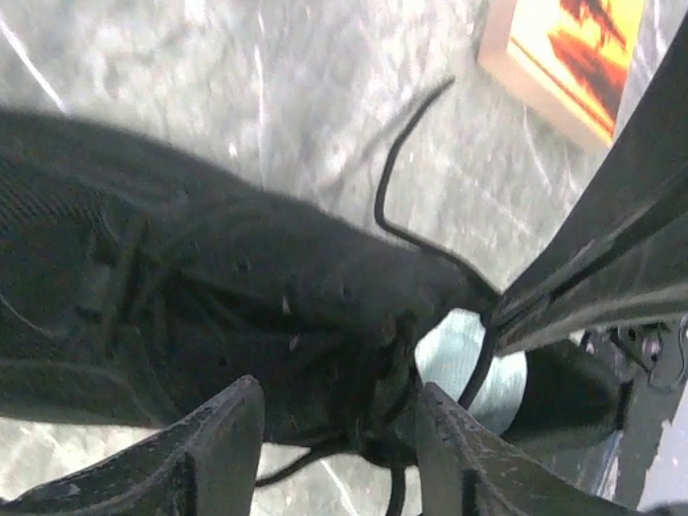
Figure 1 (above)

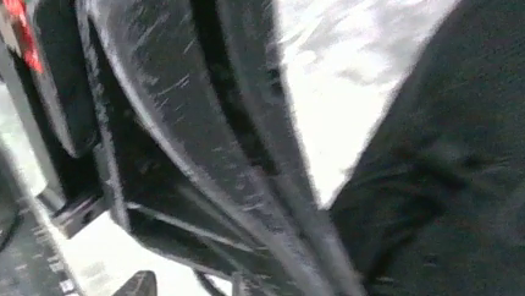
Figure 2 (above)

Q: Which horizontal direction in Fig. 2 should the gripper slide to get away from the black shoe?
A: Left
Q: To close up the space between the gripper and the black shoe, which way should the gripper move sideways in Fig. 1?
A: Left
